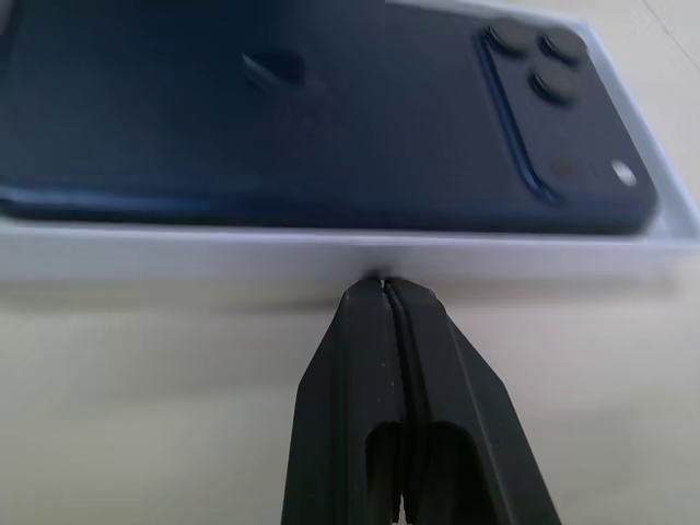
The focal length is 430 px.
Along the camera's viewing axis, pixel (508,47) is 0.127 metres out.
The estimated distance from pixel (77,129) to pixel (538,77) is 0.118 metres.
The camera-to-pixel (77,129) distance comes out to 0.084 metres.
